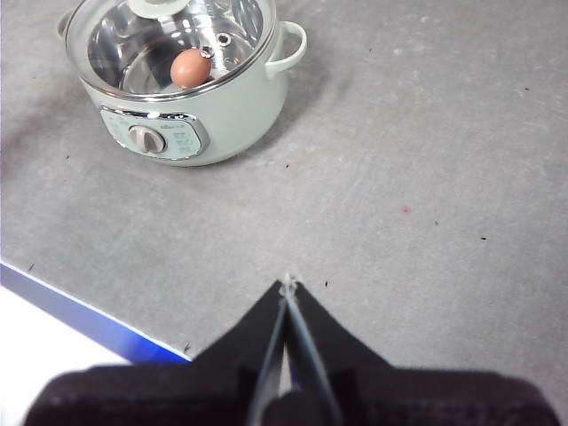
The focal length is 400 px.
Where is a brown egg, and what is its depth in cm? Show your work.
Position in the image: (190, 70)
Opposite edges: (177, 84), (201, 56)
Size in pixels = √((201 − 177)² + (84 − 56)²) = 37 px
Real size ≈ 4.6 cm
Depth = focal length × real size / size in pixels = 400 × 4.6 / 37 = 49.7 cm
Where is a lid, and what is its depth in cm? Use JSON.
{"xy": [122, 52], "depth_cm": 49.6}
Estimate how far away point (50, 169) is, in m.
0.530
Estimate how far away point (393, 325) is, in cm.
41.4
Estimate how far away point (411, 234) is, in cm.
45.9
